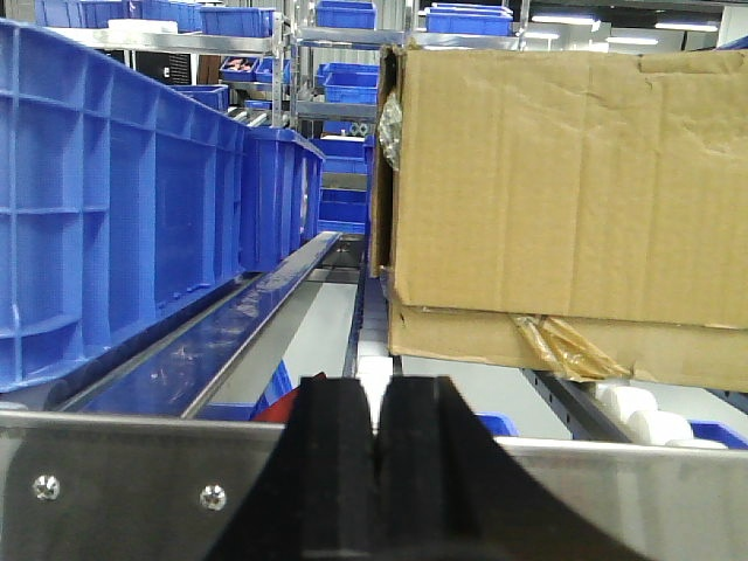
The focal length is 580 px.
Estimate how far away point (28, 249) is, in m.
0.256
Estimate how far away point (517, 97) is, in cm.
33.2
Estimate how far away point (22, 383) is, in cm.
25.6
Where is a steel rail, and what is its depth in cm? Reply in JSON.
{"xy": [118, 480], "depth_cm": 18.8}
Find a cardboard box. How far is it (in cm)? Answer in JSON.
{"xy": [560, 187], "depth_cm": 33.4}
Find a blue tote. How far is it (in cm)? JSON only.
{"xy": [118, 199], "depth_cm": 32.5}
